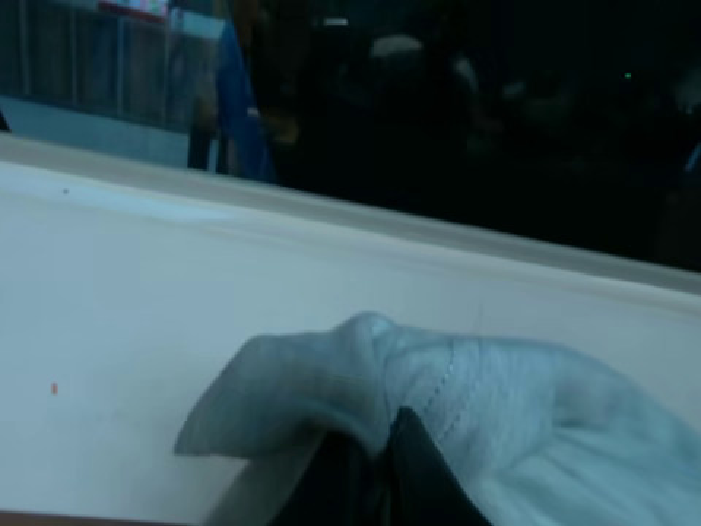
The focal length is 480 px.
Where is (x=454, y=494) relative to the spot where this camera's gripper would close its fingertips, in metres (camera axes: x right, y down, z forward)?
(0.009, -0.004, -0.034)

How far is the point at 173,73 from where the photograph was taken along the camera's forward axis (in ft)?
1.35

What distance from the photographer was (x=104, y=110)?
16.53 inches

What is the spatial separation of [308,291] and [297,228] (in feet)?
0.19

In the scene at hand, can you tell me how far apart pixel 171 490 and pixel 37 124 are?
37.3cm

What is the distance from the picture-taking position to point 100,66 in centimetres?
40.6

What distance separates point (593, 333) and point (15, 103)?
557mm

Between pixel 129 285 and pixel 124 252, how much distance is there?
3.0 cm

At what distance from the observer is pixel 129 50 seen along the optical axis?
403 millimetres

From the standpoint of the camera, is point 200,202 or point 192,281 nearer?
point 200,202

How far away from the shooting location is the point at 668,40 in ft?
1.38

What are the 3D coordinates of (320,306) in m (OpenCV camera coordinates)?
(-0.026, 0.038, 0.418)

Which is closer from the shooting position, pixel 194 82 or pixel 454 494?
pixel 454 494

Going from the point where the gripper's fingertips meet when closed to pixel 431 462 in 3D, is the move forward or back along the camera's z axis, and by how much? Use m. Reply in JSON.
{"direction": "back", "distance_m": 0.026}

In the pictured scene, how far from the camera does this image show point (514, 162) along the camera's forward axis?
46.7 cm

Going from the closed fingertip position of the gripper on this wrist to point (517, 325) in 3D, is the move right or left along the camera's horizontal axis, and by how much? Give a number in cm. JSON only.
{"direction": "right", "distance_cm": 15.2}

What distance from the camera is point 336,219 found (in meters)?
0.39

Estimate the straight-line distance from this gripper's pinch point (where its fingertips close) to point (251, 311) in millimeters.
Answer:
335

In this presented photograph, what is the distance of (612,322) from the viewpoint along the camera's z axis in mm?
440

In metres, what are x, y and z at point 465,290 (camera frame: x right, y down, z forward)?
(0.102, 0.024, 0.419)

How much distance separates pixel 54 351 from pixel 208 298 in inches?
5.72

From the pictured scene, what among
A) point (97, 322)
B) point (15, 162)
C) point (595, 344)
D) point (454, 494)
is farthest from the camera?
point (595, 344)

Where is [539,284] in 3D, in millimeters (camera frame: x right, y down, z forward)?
(171, 19, 420)

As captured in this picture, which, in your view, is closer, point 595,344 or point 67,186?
point 67,186

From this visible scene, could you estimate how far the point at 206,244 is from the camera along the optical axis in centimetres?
39.1

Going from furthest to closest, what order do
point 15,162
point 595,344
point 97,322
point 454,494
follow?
1. point 595,344
2. point 97,322
3. point 15,162
4. point 454,494

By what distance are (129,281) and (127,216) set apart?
2.23 inches
